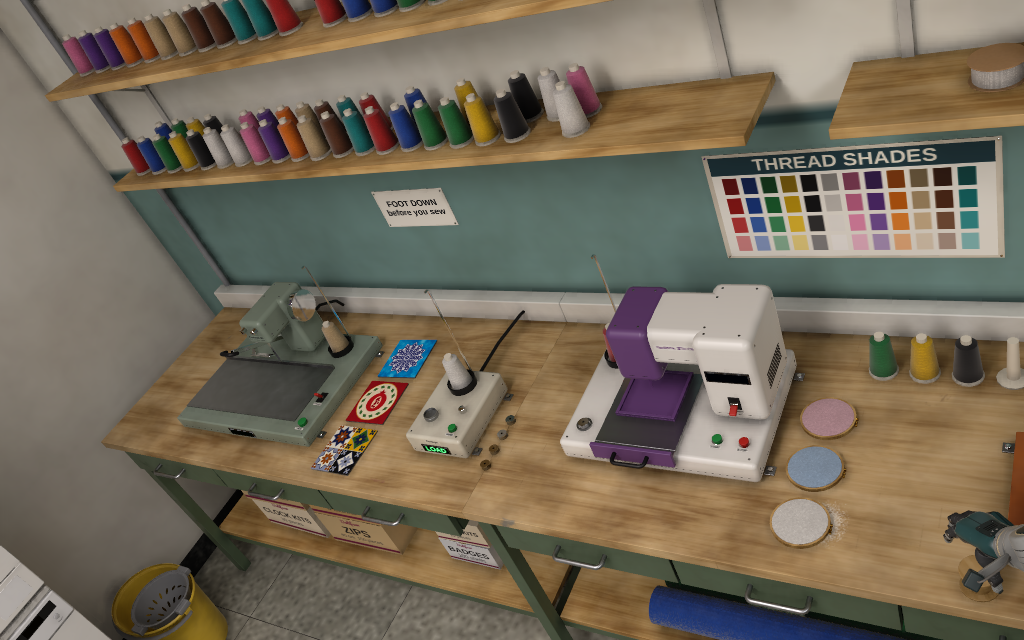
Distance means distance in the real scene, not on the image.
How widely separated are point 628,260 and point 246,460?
1255 mm

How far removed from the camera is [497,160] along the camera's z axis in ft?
6.363

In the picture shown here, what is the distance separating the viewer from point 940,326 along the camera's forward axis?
6.432ft

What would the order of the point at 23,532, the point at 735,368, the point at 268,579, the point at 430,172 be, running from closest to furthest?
the point at 735,368 < the point at 430,172 < the point at 23,532 < the point at 268,579

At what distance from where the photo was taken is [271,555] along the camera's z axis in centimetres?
342.6

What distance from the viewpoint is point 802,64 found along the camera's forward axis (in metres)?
1.738

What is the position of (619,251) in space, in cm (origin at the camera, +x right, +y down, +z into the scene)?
(28.5, -18.2, 231.4)

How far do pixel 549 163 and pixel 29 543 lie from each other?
219.5 cm

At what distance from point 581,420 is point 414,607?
1265 mm

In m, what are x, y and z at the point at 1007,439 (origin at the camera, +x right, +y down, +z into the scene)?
(0.985, 0.238, 1.736)

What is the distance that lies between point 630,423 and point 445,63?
0.974 meters

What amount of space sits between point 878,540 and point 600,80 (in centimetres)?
112.5

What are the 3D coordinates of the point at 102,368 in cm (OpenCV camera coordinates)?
(-147.2, 17.4, 313.9)

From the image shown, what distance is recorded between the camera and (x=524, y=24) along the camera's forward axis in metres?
1.950

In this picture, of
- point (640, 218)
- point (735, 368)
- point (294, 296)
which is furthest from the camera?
point (294, 296)

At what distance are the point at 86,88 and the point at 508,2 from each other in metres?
1.383

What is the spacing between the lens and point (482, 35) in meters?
2.020

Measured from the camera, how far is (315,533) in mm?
3096

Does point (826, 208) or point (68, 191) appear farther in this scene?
point (68, 191)

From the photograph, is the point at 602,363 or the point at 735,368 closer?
the point at 735,368

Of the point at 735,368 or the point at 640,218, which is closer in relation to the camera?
the point at 735,368

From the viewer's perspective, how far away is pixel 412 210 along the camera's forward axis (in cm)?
255.3

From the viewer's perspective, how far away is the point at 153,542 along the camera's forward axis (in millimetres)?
3340
